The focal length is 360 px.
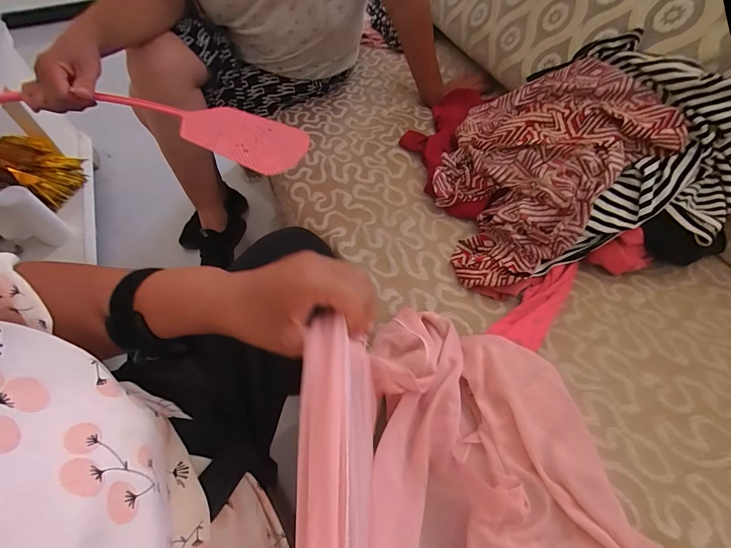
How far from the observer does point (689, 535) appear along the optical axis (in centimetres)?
33.6

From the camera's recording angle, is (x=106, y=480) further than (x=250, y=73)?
No

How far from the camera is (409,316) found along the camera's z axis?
447mm

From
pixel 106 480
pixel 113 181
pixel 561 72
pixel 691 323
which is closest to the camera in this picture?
pixel 106 480

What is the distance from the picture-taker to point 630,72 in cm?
53.6

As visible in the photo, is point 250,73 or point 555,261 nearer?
point 555,261

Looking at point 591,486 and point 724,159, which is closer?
point 591,486

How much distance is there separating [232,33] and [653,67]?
2.570 feet

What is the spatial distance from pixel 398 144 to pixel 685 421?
0.591 m

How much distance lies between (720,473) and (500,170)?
0.439 meters

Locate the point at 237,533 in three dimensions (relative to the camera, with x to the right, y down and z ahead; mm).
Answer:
(-103, 209, 289)

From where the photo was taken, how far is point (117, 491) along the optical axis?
207mm

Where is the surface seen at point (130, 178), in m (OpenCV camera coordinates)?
(-0.927, -0.378, 1.412)

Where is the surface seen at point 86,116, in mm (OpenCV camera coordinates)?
(-939, -532, 1200)

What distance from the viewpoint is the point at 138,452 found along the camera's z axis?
0.753ft

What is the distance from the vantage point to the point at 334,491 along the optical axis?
199mm

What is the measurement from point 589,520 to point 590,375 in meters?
0.155

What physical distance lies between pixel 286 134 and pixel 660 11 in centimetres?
58.8

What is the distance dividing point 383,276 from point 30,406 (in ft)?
1.300

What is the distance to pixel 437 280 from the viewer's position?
0.521m

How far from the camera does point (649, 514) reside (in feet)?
1.133

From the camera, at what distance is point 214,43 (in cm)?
74.4

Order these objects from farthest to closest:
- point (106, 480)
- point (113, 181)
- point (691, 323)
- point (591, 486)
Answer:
point (113, 181) > point (691, 323) > point (591, 486) > point (106, 480)
